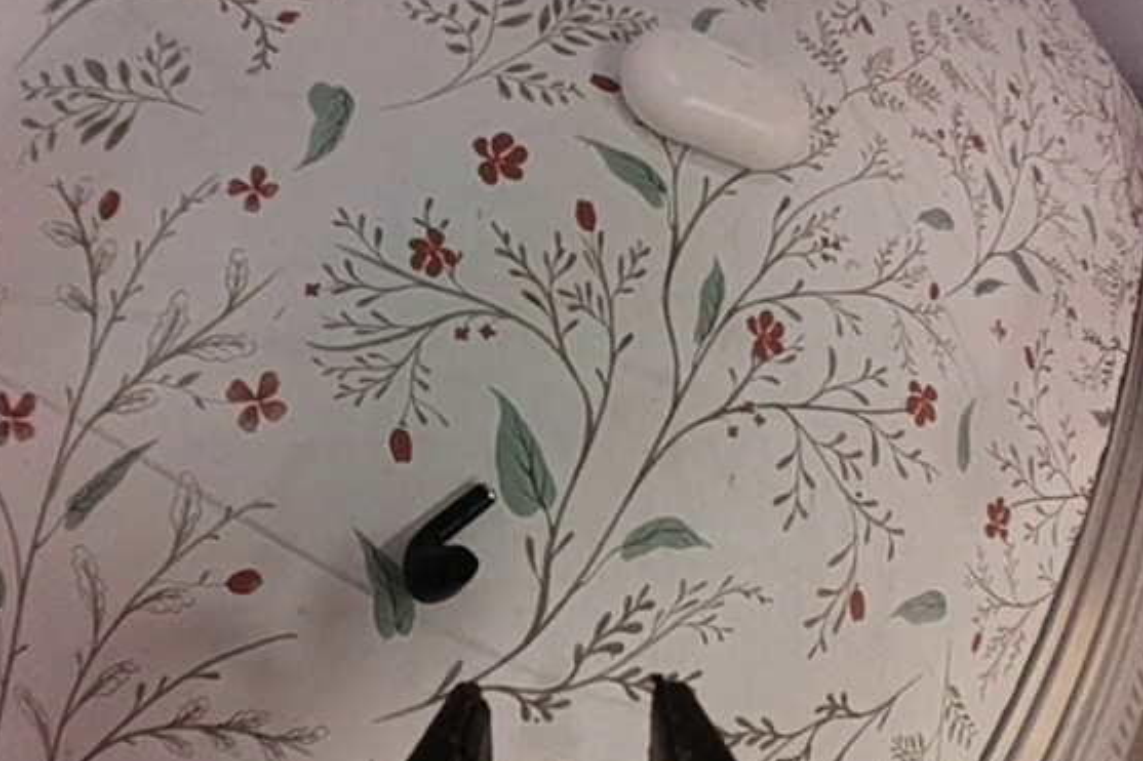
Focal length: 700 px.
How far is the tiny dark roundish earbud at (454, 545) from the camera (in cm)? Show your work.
Actual size: about 1.6 cm
Edge pixels: (429, 520), (477, 568)
Apparent size = sqrt((477 - 429)^2 + (568 - 520)^2) = 68 px
Depth = focal length * actual size / apparent size = 700 * 1.6 / 68 = 16.5 cm
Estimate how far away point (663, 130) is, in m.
0.207
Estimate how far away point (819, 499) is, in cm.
20.4
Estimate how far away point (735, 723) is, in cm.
17.6
